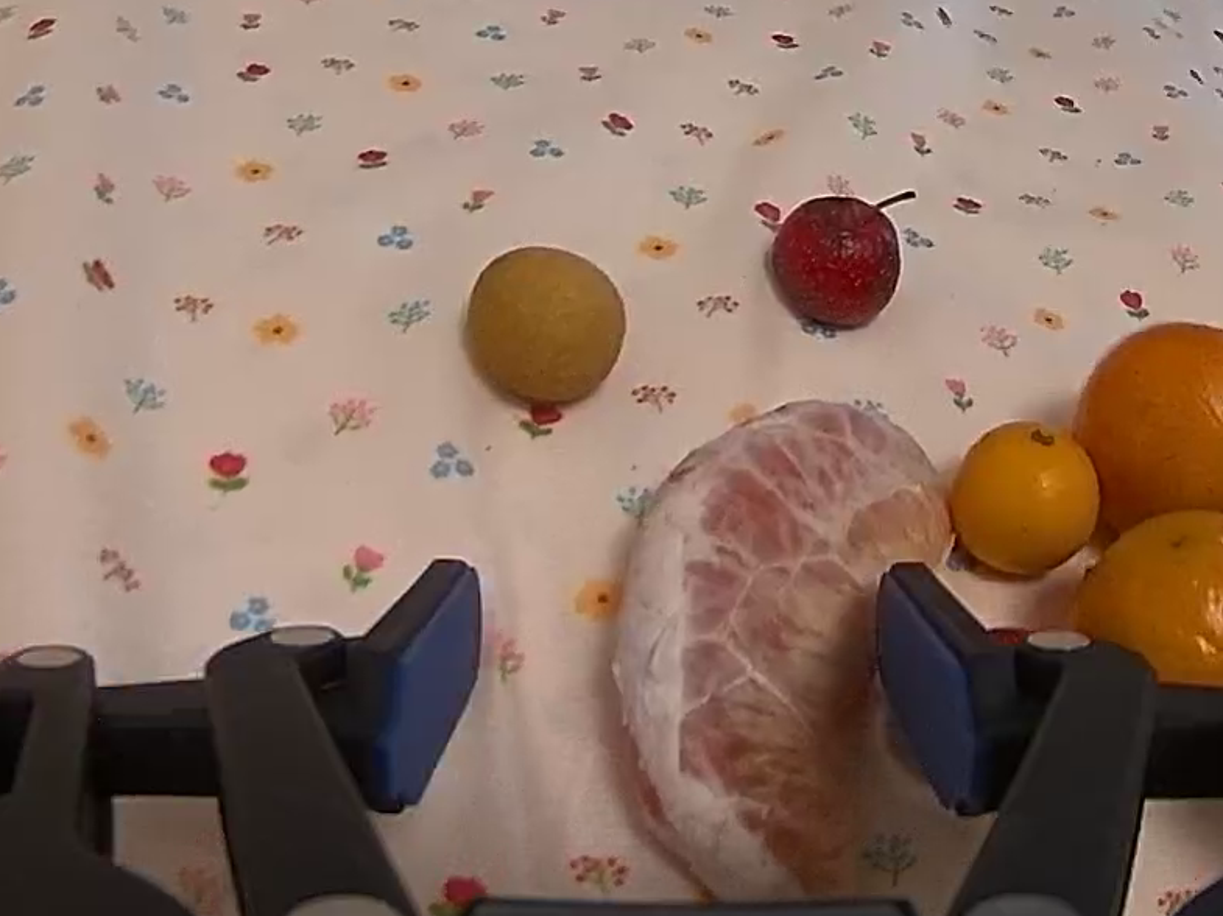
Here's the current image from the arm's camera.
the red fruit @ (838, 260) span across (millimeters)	25
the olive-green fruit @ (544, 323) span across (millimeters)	27
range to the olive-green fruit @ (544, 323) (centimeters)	19.2
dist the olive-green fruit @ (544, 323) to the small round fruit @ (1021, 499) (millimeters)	83
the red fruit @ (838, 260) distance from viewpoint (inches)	8.8
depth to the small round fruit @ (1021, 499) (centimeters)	18.1
